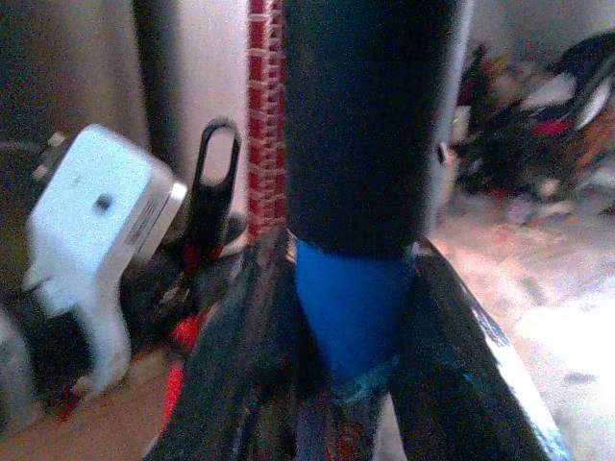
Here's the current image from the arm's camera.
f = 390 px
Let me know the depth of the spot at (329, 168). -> about 5.8 centimeters
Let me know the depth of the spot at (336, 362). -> about 7.0 centimeters
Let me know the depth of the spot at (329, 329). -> about 6.7 centimeters
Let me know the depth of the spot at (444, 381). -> about 6.0 centimeters
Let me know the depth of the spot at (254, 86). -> about 68.8 centimeters
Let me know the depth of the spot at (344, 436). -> about 7.9 centimeters
